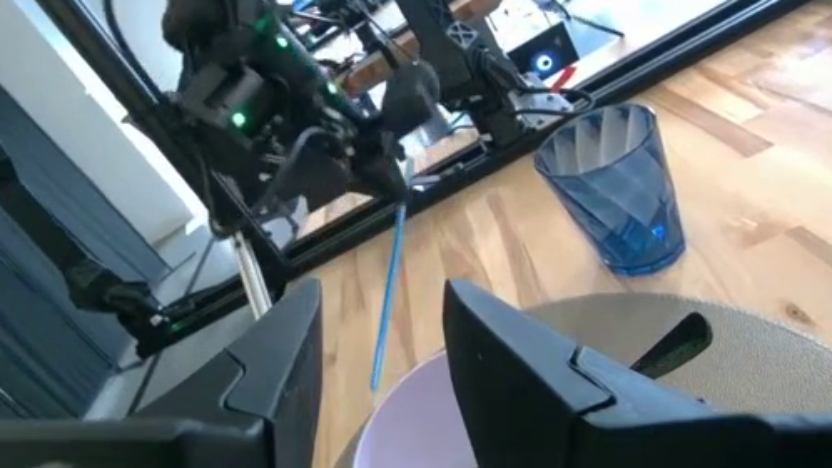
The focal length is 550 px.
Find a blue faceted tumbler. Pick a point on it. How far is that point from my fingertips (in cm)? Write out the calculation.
Where the fingertips would meet: at (395, 308), depth ~ 10.9 cm
Blue faceted tumbler: at (618, 179), depth ~ 37.5 cm
Forward = object depth - fingertip depth = 37.5 - 10.9 = 26.6 cm
Right of the fingertips ~ 18.1 cm
Down from the fingertips ~ -4.3 cm
Total distance = sqrt(forward**2 + right**2 + down**2) = sqrt(26.6**2 + 18.1**2 + (-4.3)**2) = 32.5 cm
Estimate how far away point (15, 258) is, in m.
2.924
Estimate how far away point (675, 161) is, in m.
0.505
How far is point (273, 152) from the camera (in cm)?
44.3
